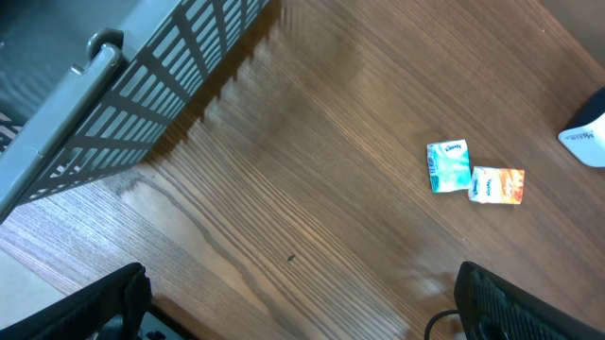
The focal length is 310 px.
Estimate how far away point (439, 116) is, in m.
0.47
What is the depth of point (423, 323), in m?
0.47
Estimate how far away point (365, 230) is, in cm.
45.4
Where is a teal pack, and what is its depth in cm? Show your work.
Position in the image: (448, 159)
Edge pixels: (446, 142), (453, 191)
Span in the image = √((453 − 446)² + (191 − 142)²) = 49 px
Physical span ≈ 7.1 cm
Depth = focal length × physical span / span in the image = 310 × 7.1 / 49 = 44.9 cm
